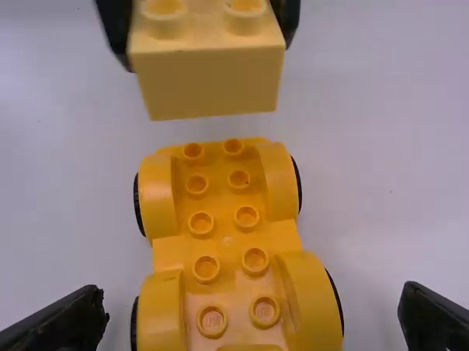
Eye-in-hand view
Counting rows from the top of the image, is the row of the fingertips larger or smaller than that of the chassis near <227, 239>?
larger
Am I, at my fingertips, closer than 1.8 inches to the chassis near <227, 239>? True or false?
true
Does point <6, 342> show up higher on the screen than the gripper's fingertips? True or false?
false
